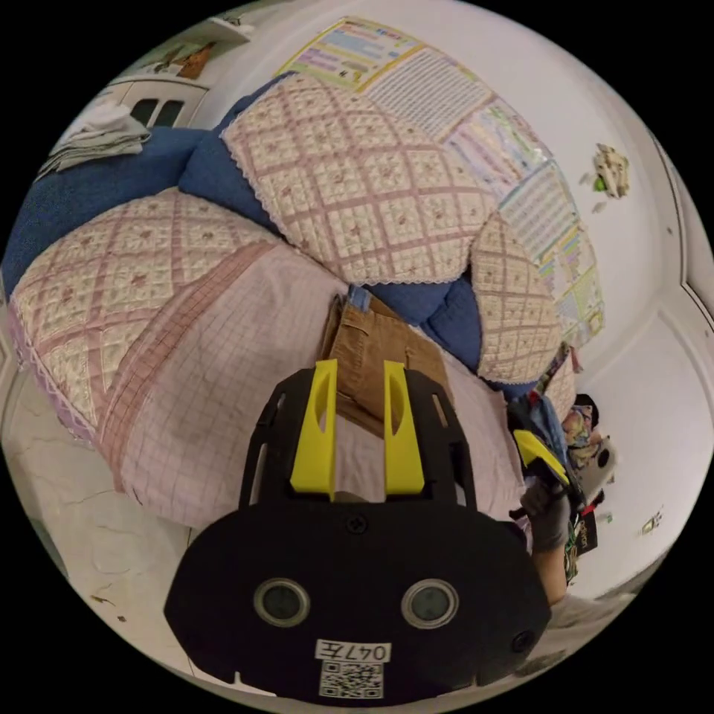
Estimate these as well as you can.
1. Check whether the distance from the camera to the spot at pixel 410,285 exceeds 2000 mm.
no
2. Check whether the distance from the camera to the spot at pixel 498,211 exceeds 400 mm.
yes
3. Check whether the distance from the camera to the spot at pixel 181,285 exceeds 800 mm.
no
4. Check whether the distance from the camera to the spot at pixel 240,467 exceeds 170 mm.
yes
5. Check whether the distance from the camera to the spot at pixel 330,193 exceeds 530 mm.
yes
